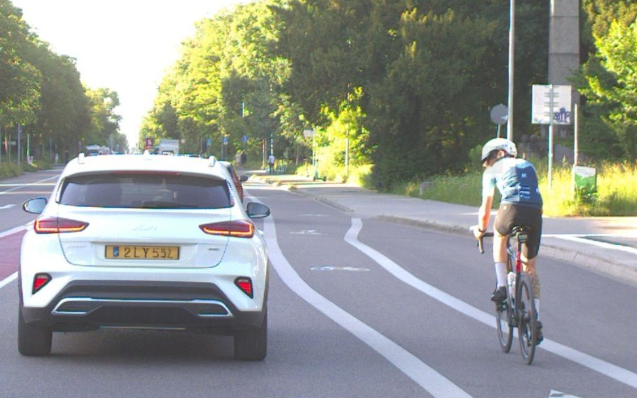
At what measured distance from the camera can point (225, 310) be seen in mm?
15068

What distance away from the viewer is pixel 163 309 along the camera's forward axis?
1500 cm

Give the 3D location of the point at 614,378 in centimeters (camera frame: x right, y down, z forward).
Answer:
(209, 126, 1603)

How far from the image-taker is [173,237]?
15.1m

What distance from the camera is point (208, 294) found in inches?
593

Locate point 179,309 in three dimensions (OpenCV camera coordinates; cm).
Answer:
(-93, 74, 1504)

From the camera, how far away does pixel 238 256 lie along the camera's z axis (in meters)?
15.2

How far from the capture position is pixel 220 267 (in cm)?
1514

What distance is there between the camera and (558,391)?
1503cm

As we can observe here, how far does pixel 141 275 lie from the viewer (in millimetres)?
15053

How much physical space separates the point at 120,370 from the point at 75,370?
0.32 metres

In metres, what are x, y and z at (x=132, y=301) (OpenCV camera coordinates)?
(-1.25, 0.69, 15.05)

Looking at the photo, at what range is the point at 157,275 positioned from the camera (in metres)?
15.0
